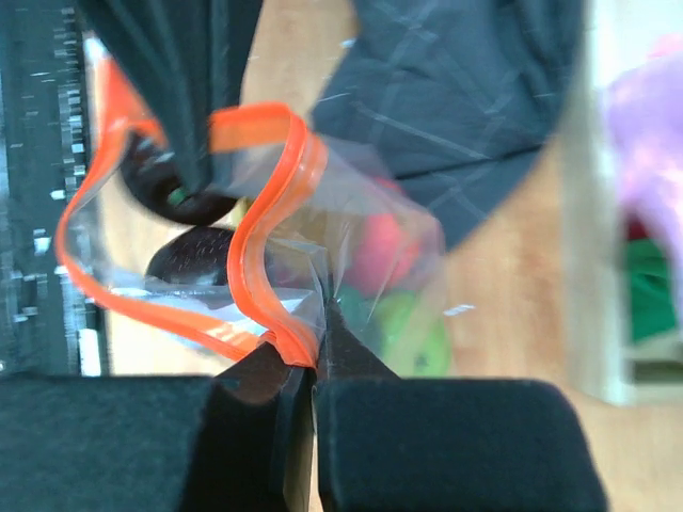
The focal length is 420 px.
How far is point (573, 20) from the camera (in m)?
0.32
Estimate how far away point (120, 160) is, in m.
0.16
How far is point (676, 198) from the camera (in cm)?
16.8
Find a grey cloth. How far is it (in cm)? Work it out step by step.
Position in the image: (451, 85)
Endpoints: (342, 59), (546, 136)
Size in the image = sqrt((546 - 342)^2 + (136 - 59)^2) = 218 px
Physical size: about 18.2 cm
Depth = focal length * physical size / size in the image = 420 * 18.2 / 218 = 35.1 cm
